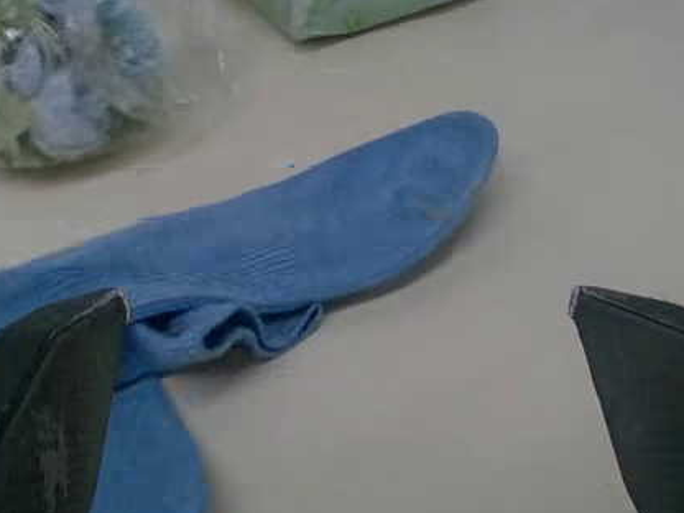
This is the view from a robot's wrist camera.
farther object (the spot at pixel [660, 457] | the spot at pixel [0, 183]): The spot at pixel [0, 183]
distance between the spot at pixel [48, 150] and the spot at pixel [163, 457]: 0.183 meters
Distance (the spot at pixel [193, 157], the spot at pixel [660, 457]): 0.288 meters
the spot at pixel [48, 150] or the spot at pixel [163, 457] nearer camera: The spot at pixel [163, 457]
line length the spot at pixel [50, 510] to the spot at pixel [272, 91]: 0.340 meters
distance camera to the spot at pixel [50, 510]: 0.068 meters
